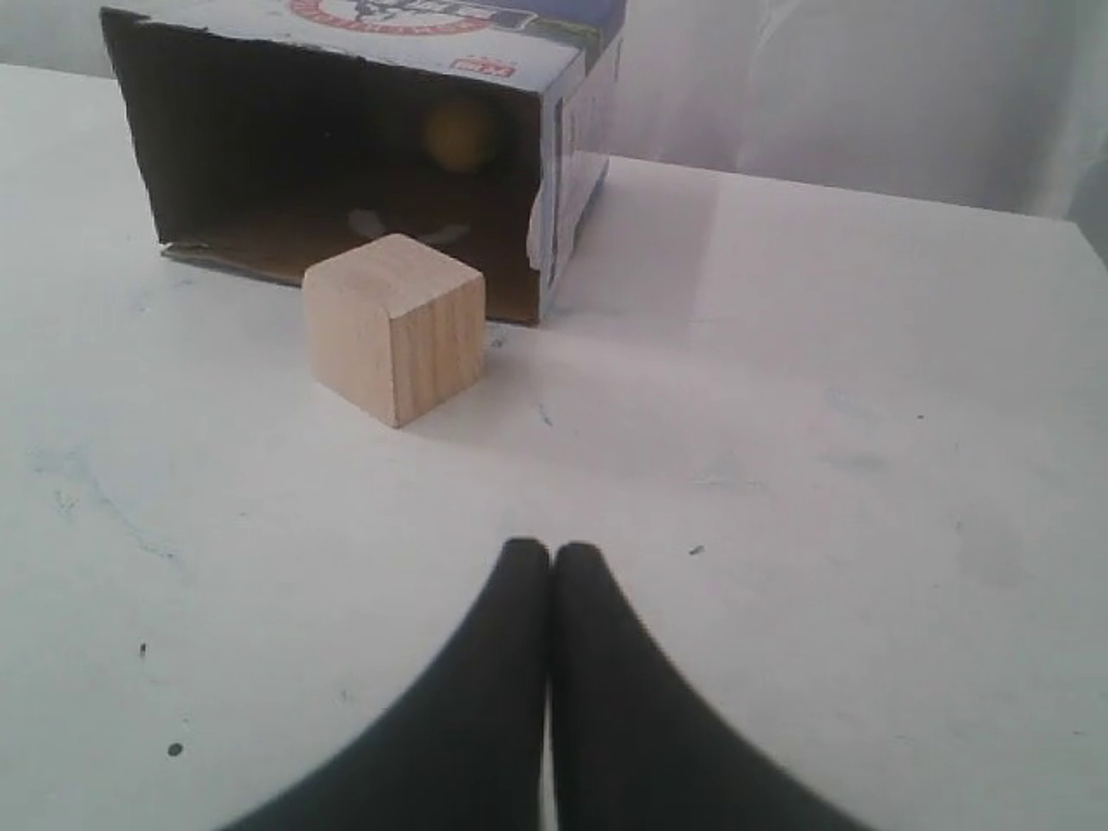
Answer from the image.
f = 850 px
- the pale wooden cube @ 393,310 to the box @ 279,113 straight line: 11.0 in
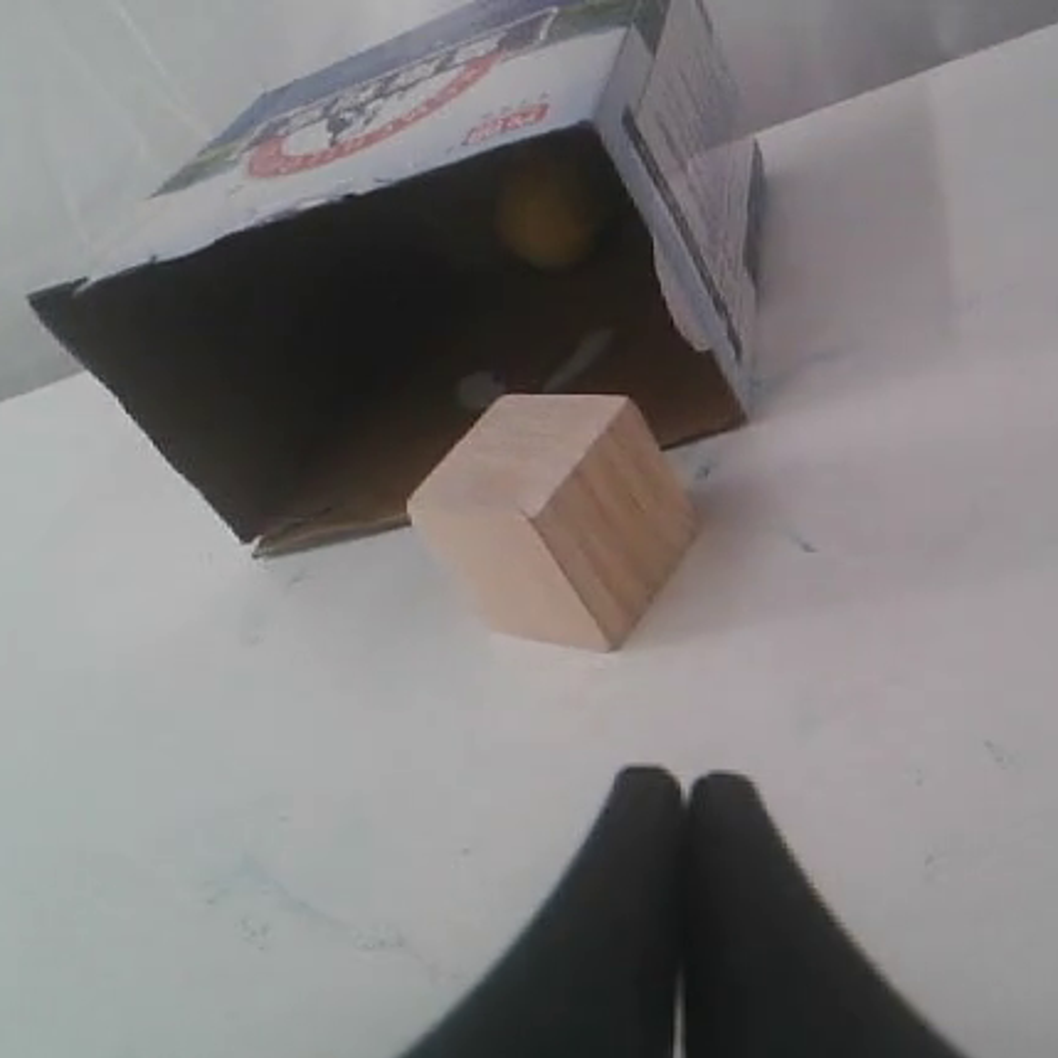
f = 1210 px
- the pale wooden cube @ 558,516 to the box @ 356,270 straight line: 12.4 in
